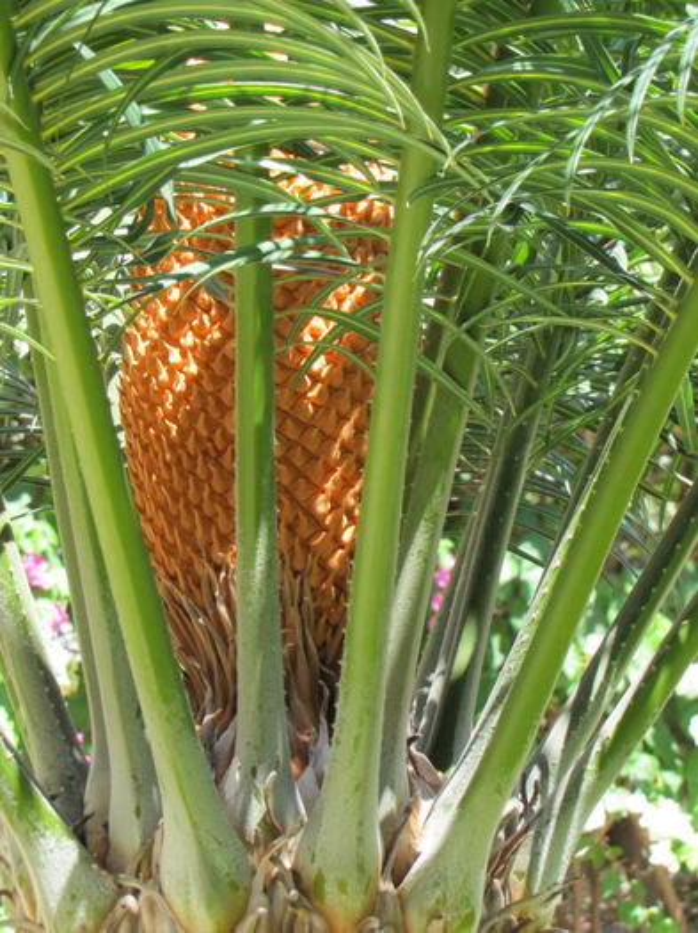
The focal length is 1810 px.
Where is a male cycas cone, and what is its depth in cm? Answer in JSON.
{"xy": [206, 438], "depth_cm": 132.8}
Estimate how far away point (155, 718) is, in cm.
113.2
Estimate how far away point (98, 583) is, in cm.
120.1
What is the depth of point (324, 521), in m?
1.341
